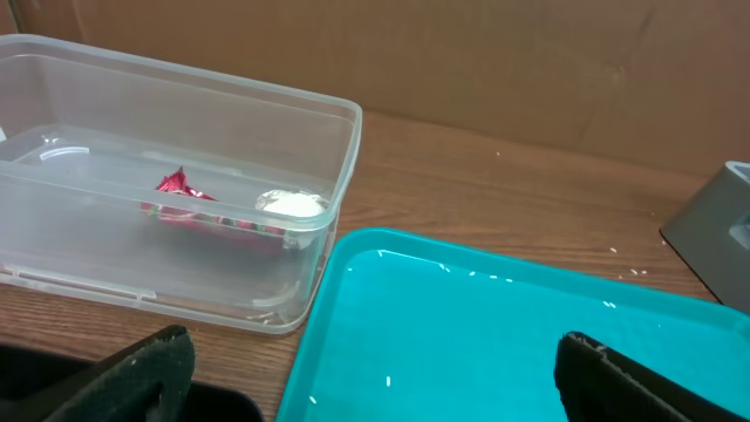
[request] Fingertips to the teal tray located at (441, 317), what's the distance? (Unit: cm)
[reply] The gap between the jaw tips and the teal tray is about 22.1 cm.
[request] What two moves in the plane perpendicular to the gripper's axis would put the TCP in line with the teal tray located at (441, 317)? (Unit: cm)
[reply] In the tool frame, pointing the fingers straight at the teal tray located at (441, 317) calls for a shift of 5.3 cm to the right and 13.7 cm down.
